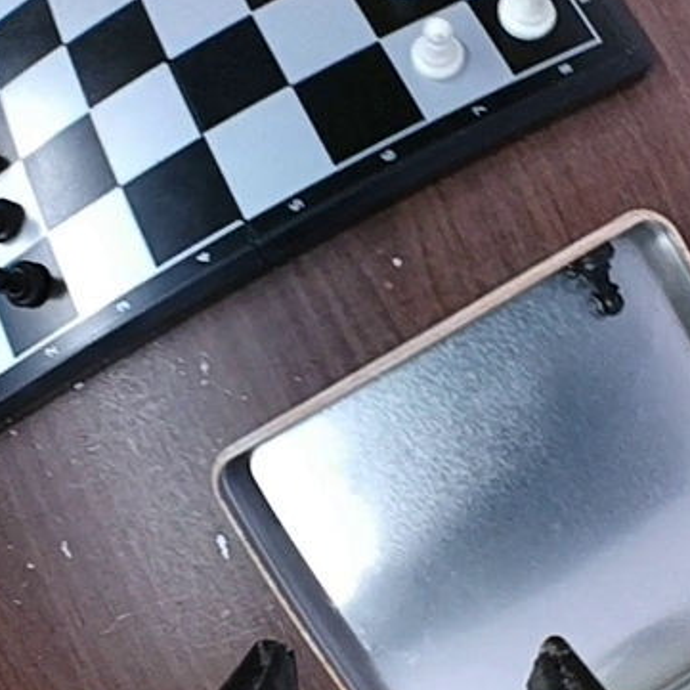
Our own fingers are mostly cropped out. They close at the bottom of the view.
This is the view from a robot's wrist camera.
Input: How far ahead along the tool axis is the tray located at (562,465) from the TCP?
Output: about 10.5 cm
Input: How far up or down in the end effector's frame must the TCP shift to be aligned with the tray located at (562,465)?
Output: down: 3.7 cm
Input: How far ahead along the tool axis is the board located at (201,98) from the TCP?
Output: about 14.6 cm
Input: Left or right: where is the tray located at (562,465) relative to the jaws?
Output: right
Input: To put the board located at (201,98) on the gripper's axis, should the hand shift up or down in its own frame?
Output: up
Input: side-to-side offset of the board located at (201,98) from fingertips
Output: left: 6.6 cm
